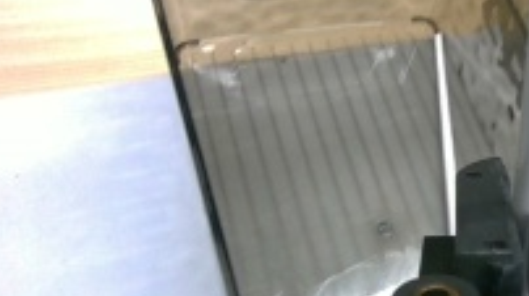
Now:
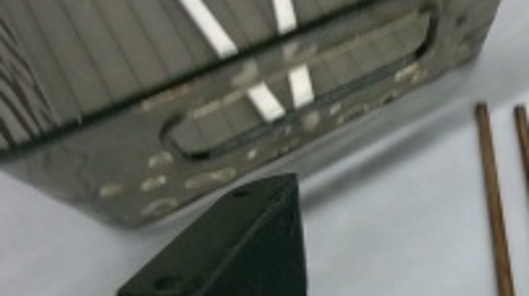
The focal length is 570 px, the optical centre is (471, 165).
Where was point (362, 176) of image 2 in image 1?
out of view
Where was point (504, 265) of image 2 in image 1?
out of view
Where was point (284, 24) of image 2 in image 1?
out of view
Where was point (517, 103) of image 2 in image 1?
out of view
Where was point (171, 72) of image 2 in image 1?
out of view
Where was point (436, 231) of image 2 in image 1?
out of view
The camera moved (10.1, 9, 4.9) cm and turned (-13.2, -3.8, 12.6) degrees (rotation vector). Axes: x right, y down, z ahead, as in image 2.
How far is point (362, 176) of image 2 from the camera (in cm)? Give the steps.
Match in image 1: out of view, so can't triangulate
Estimated depth ≈ 20.9 cm
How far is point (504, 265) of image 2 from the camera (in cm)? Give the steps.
Match in image 1: out of view, so can't triangulate
Estimated depth ≈ 20.6 cm
